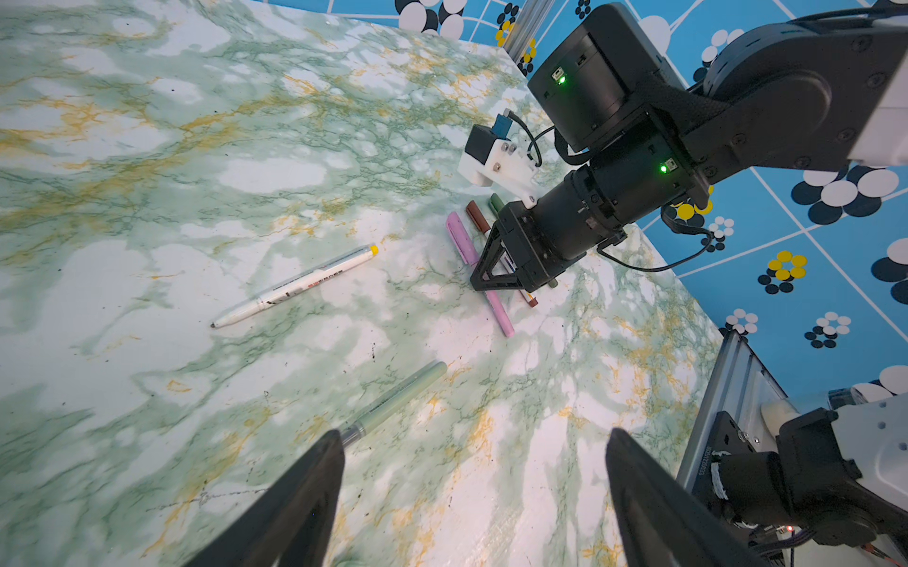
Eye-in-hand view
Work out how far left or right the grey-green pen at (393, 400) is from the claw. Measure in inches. 2.2in to the left
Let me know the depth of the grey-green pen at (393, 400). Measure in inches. about 9.3in
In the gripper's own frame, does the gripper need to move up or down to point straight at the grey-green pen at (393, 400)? down
